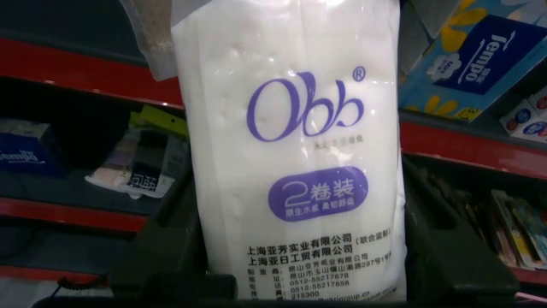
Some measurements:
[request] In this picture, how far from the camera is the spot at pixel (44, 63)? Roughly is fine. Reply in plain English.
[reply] 11 inches from the camera.
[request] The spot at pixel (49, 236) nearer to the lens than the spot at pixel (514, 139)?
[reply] Nope
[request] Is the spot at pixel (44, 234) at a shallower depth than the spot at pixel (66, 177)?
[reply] Nope
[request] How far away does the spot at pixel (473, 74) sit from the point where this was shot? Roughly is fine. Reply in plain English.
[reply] The camera is 12 inches from the spot at pixel (473, 74).
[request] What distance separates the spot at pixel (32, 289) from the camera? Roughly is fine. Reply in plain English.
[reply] Depth: 34 inches.
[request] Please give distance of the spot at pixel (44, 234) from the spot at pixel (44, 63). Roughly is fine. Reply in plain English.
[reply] Approximately 33 inches.
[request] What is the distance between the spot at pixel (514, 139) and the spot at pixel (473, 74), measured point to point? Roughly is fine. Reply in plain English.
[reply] About 6 inches apart.
